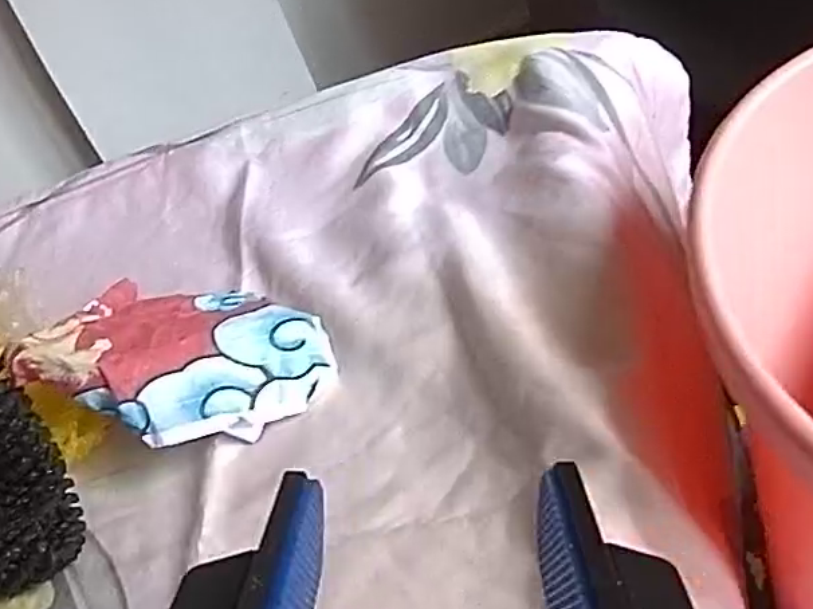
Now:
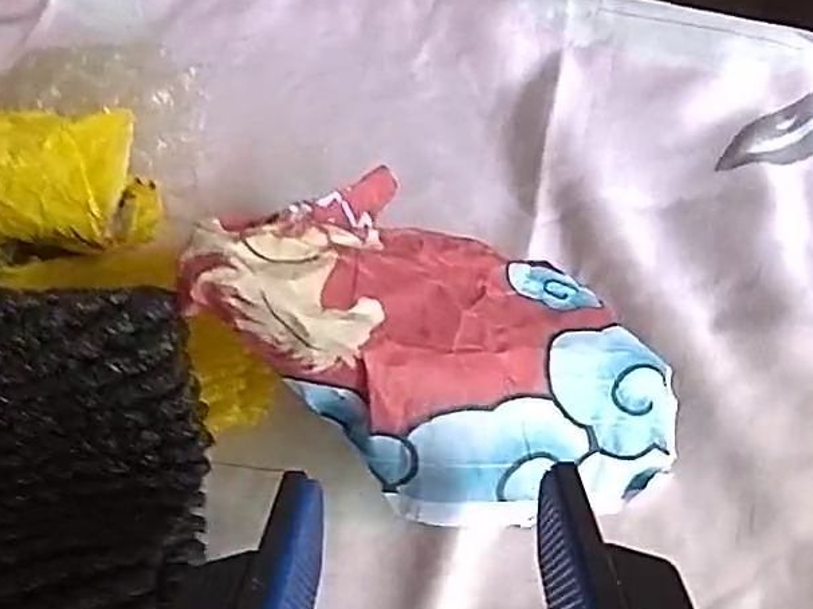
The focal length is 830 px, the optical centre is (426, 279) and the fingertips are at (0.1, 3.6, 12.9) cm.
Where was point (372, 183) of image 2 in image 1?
[118, 288]
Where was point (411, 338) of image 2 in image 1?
[126, 350]
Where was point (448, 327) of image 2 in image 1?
[148, 338]
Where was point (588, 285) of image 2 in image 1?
[265, 293]
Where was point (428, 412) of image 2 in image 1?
[142, 382]
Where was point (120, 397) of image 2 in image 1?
[3, 443]
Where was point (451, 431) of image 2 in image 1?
[160, 389]
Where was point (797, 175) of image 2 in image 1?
[417, 163]
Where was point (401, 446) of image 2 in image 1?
[136, 405]
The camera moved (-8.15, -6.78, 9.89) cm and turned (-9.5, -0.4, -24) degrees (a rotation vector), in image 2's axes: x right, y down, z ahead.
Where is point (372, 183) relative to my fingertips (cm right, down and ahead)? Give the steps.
Same point in image 1: (118, 288)
Lens distortion: too large to triangulate
Depth ≈ 18.6 cm
Right of the camera = (x - centre x) * depth / focal length = (372 - 426) * 18.6 / 830 = -1.2 cm
Down from the camera = (y - centre y) * depth / focal length = (183 - 279) * 18.6 / 830 = -2.2 cm
Offset = (right, down, depth) - fingertips = (-1.2, -2.2, 18.6) - (0.1, 3.6, 12.9) = (-1.3, -5.8, 5.7) cm
Between the fingers? no
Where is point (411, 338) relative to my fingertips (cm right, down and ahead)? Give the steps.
Same point in image 1: (126, 350)
Lens distortion: too large to triangulate
Depth ≈ 14.5 cm
Right of the camera = (x - centre x) * depth / focal length = (411 - 426) * 14.5 / 830 = -0.3 cm
Down from the camera = (y - centre y) * depth / focal length = (338 - 279) * 14.5 / 830 = 1.0 cm
Offset = (right, down, depth) - fingertips = (-0.3, 1.0, 14.5) - (0.1, 3.6, 12.9) = (-0.4, -2.6, 1.6) cm
Between the fingers? no
